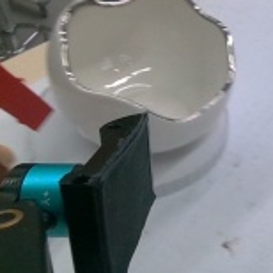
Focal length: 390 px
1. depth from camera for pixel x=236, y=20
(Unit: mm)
~478 mm
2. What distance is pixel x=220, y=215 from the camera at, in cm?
~28.0 cm
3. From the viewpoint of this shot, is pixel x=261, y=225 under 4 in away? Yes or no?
No
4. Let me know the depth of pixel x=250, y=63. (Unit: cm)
~41.2 cm
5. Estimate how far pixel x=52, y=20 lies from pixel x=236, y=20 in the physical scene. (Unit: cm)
~134.3 cm
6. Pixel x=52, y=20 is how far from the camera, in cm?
~169.8 cm
